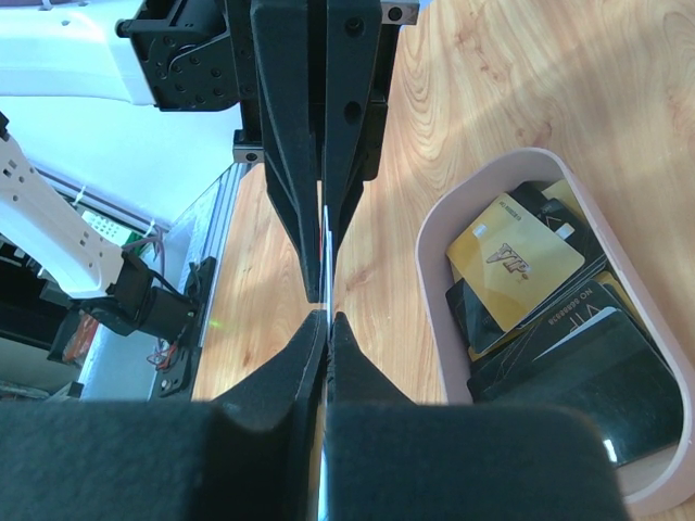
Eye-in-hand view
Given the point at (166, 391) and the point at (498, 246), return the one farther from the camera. point at (166, 391)
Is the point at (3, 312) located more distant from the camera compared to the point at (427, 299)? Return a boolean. True
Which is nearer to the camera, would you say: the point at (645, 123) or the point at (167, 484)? point at (167, 484)
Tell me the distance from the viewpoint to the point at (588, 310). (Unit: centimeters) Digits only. 21.7
